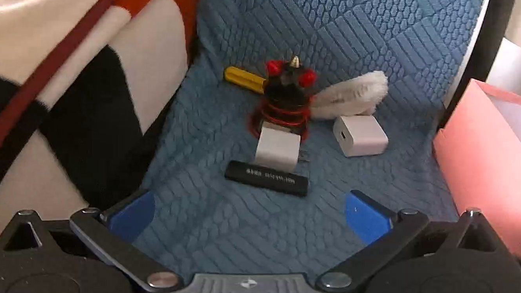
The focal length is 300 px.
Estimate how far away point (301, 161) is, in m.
0.27
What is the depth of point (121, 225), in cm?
9.8
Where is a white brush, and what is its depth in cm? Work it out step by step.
Pixel: (356, 96)
Edges: (344, 81), (355, 115)
Size in the image = √((355 − 344)² + (115 − 81)²) = 36 px
Physical size ≈ 3.8 cm
Distance = focal length × physical size / size in the image = 300 × 3.8 / 36 = 31.7 cm
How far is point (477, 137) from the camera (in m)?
0.25
